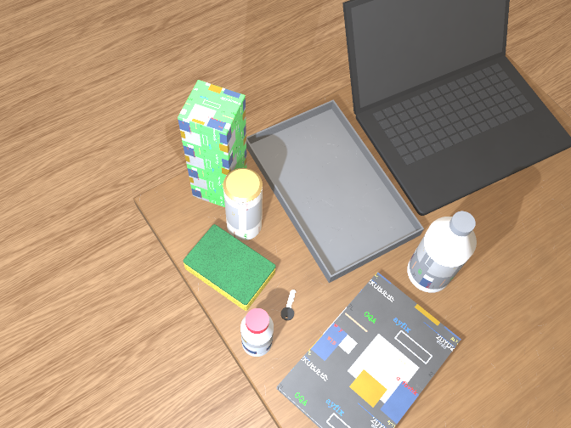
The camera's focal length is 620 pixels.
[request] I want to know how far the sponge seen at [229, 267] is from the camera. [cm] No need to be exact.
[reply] 90 cm
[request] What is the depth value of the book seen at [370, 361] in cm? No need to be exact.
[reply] 86 cm
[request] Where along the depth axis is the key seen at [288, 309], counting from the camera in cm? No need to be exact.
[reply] 90 cm
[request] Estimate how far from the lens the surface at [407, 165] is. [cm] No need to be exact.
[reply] 101 cm
